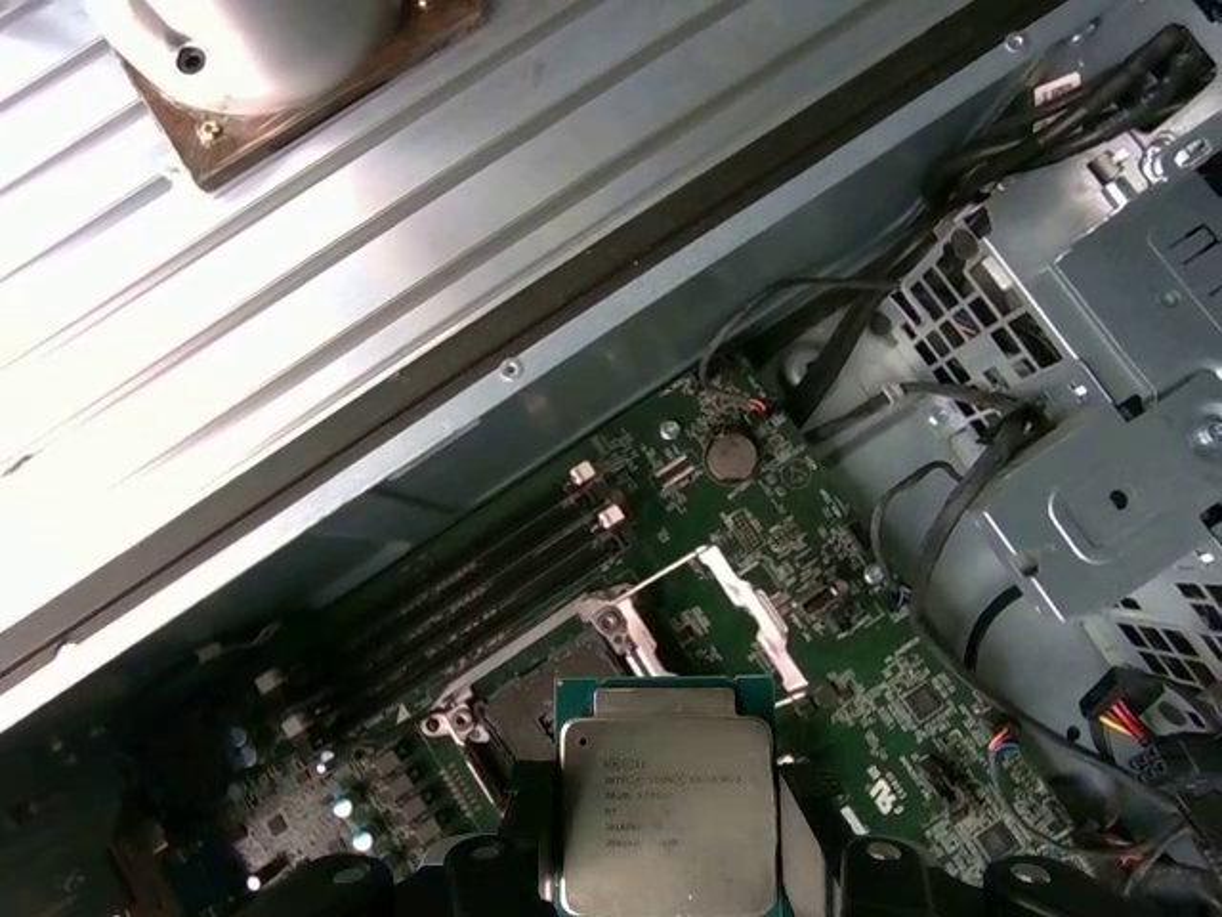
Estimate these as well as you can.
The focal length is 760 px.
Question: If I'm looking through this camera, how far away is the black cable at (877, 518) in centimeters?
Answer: 26.8 centimetres.

